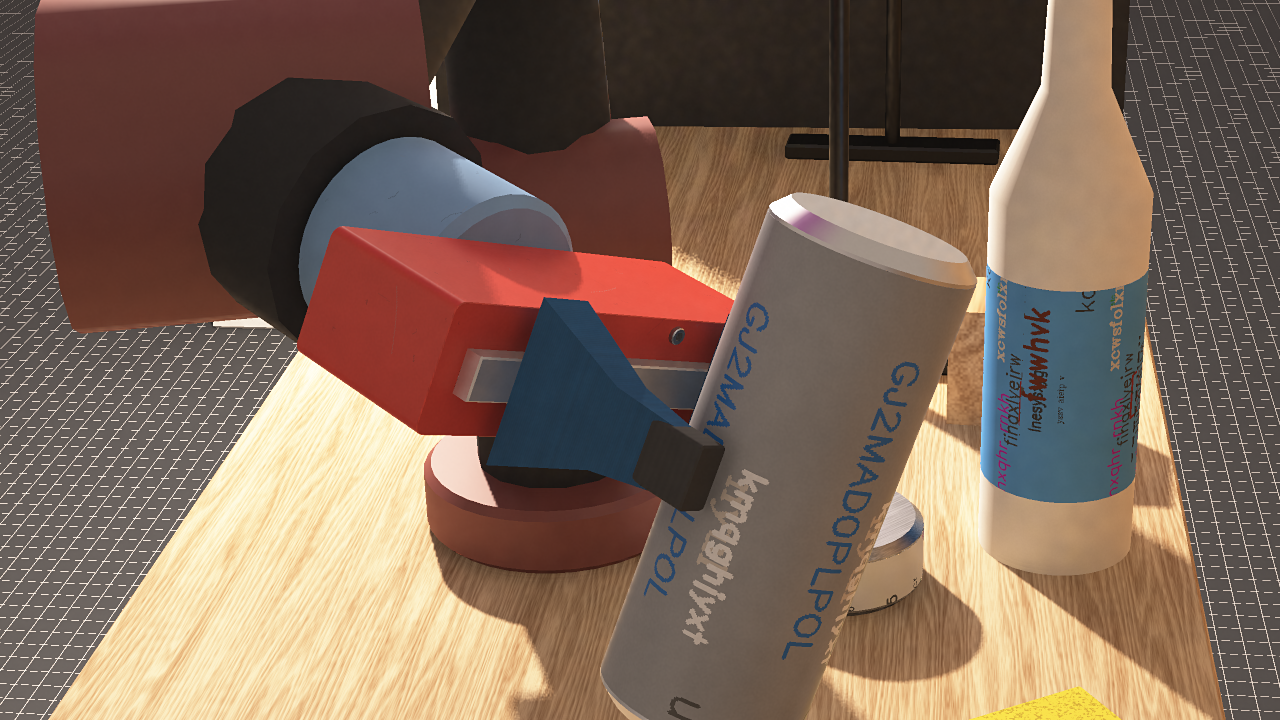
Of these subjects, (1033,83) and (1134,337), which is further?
(1033,83)

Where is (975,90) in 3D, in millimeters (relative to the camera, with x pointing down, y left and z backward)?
(-210, -261, -1712)

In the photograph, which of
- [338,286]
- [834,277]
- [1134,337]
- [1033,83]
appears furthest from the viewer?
[1033,83]

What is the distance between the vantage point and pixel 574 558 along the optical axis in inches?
42.94

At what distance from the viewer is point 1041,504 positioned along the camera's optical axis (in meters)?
1.07

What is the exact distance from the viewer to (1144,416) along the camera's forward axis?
4.070 feet

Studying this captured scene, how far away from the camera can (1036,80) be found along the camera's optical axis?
1.70m

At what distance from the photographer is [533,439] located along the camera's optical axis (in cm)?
54.2

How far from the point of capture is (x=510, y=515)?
1086 mm

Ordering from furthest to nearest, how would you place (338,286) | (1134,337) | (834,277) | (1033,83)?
1. (1033,83)
2. (1134,337)
3. (338,286)
4. (834,277)

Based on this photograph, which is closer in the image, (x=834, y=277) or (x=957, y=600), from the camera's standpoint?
(x=834, y=277)

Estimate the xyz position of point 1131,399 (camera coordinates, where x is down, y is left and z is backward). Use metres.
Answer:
(0.019, -0.236, -1.055)

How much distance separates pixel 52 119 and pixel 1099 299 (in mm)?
547

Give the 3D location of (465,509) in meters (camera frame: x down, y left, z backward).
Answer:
(0.074, 0.087, -1.096)

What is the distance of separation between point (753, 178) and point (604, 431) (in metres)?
1.12

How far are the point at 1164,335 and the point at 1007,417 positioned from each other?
187.5 cm

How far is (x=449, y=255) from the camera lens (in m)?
0.57

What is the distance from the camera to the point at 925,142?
166.1cm

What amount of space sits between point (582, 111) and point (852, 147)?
0.62 meters

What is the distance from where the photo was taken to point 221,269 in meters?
0.64

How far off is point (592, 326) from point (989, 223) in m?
0.54

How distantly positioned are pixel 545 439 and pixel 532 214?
0.09 metres

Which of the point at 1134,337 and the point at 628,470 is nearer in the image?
the point at 628,470
